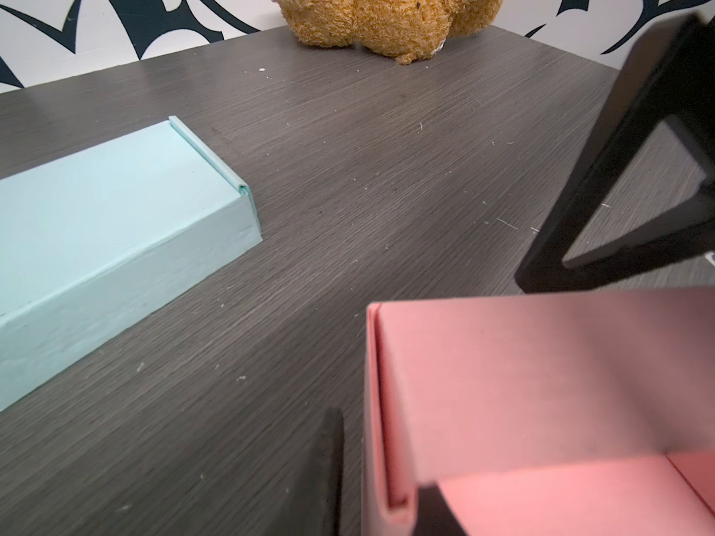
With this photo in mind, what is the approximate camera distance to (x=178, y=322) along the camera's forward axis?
0.175m

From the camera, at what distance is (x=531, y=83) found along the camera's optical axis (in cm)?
36.6

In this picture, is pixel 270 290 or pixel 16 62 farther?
pixel 16 62

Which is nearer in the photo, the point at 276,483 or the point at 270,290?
the point at 276,483

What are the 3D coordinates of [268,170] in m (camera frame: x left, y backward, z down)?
(0.075, -0.253, -0.078)

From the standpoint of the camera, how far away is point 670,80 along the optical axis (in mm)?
75

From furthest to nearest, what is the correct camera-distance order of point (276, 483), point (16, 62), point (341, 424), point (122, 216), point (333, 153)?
point (16, 62)
point (333, 153)
point (122, 216)
point (276, 483)
point (341, 424)

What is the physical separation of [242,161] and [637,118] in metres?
0.256

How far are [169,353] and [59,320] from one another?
0.048 m

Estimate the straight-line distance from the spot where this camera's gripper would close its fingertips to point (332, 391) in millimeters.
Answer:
64

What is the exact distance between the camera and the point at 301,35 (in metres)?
0.374

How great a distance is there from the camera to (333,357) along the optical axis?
0.167 metres

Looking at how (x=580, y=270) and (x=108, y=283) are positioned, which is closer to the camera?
(x=580, y=270)

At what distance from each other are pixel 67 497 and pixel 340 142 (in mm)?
271

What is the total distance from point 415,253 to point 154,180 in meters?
0.170

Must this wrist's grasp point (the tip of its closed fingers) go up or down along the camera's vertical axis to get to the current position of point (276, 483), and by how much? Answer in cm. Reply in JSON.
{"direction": "down", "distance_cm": 4.1}

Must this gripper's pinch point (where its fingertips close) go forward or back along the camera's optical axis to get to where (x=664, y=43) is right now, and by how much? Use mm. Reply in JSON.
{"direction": "back", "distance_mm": 22}

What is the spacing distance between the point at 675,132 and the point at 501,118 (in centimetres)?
26.4

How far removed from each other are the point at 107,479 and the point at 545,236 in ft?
0.652

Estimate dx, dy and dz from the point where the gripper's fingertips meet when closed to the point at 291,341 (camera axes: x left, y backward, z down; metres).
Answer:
(0.038, -0.075, -0.009)

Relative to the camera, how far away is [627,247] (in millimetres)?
98

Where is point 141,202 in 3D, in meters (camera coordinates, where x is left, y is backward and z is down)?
(0.122, -0.170, -0.035)

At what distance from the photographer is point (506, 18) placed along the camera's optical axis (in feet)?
1.703

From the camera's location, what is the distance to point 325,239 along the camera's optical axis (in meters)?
0.214

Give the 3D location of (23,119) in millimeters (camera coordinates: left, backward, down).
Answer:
(314, -281, -130)

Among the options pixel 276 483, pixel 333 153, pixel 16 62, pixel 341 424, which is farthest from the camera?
pixel 16 62

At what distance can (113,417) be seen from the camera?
147 millimetres
